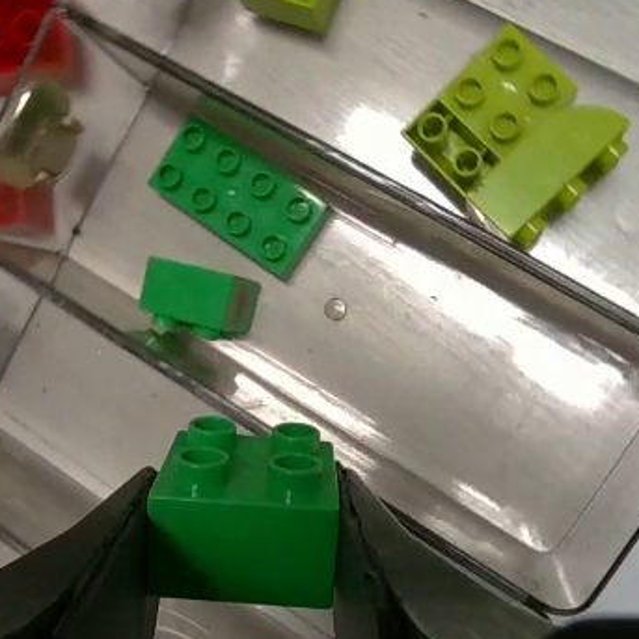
### Should the photographer's focus distance for the small green lego at pixel (239, 505) be set farther or nearer compared with that for the yellow-green lego at pixel (574, 146)?
nearer

### If a scanner bar swept this photo starting at its right side, which would it pass over later, the yellow-green lego at pixel (574, 146) or the small green lego at pixel (239, 505)?
the small green lego

### To make 'the yellow-green lego at pixel (574, 146) is ___ the camera than the small green lego at pixel (239, 505)' true, which would you put in the blank, farther from or closer to?
farther from

### With the photo rotated by two full turns, is the small green studded plastic brick at pixel (211, 177) to the left or right of the yellow-green lego at pixel (574, 146)?
left

